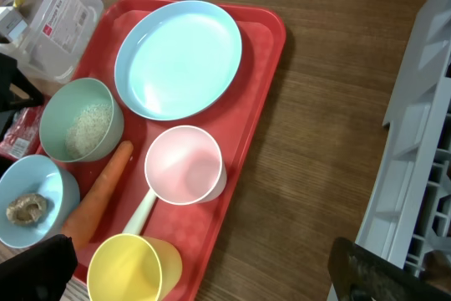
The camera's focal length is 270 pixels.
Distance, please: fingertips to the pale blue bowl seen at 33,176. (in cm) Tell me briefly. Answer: About 37.6 centimetres from the pale blue bowl seen at 33,176.
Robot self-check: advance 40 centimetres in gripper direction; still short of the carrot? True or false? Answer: False
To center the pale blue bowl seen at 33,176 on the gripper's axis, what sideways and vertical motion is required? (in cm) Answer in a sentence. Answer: The sideways and vertical offset from the gripper's axis to the pale blue bowl seen at 33,176 is 23.9 centimetres to the left and 12.3 centimetres down.
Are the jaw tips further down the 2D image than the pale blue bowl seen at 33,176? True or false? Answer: True.
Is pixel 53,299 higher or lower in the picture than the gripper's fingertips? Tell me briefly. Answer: In the picture, pixel 53,299 appears lower than the gripper's fingertips.
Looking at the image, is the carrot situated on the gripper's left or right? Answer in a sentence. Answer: I'm going with left.
